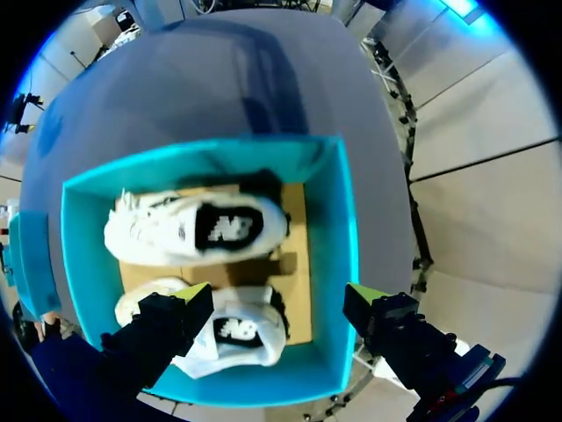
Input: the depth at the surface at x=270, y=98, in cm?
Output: 30.4 cm
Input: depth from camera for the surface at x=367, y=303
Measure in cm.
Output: 7.3 cm
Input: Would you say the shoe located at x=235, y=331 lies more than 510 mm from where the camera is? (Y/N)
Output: N
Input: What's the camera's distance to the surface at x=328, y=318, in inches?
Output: 8.2 in
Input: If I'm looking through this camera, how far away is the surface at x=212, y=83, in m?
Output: 0.293 m
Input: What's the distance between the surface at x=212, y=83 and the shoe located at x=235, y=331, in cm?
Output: 44.8 cm
